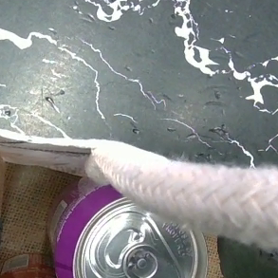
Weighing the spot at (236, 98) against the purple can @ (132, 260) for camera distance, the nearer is the purple can @ (132, 260).
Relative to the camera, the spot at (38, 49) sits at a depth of 24.9cm.
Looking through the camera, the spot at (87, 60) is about 25.8cm away.
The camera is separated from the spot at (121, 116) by 26.1cm.
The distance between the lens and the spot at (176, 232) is 14.5cm.
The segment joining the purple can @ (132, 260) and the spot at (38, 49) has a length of 16.5cm.
